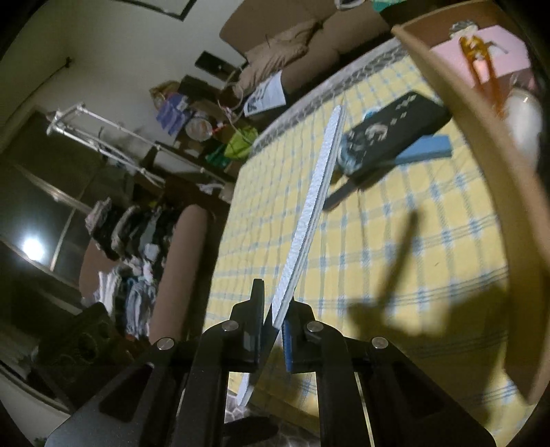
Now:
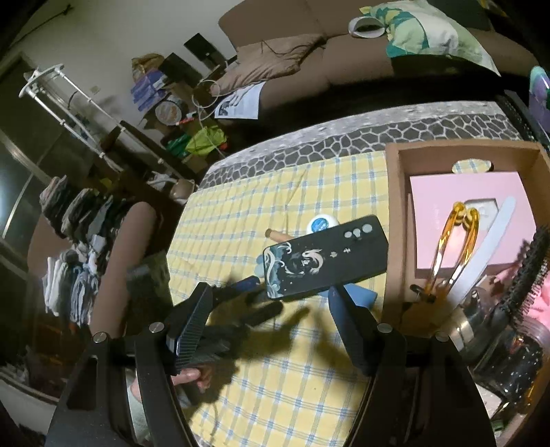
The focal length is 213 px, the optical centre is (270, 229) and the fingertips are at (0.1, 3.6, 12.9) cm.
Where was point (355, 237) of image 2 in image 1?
[404, 106]
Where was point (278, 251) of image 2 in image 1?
[342, 139]
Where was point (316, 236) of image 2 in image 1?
[372, 118]
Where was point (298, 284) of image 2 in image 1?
[372, 150]
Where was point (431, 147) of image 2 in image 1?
[428, 17]
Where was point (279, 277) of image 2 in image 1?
[351, 154]
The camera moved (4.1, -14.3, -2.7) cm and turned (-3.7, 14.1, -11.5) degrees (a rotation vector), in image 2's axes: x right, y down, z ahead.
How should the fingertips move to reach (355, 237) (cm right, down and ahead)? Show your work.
Same point in image 1: (404, 106)
Lens distortion: too large to triangulate
Depth by eye ≈ 24.2 cm
Right of the camera ≈ 10.3 cm
Down from the camera ≈ 1.0 cm
Offset = (right, down, depth) − fingertips = (10.3, 1.0, 24.2) − (0.1, 3.6, 12.9) = (10.2, -2.6, 11.3) cm
Would closing now pinch that exact spot? no
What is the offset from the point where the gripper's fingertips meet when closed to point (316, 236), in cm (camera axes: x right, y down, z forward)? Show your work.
Same point in image 1: (372, 118)
Lens distortion: too large to triangulate
Depth by eye ≈ 26.6 cm
Right of the camera ≈ 5.9 cm
Down from the camera ≈ 0.9 cm
Offset = (right, down, depth) − fingertips = (5.9, 0.9, 26.6) − (0.1, 3.6, 12.9) = (5.8, -2.7, 13.7) cm
Would closing now pinch that exact spot? no
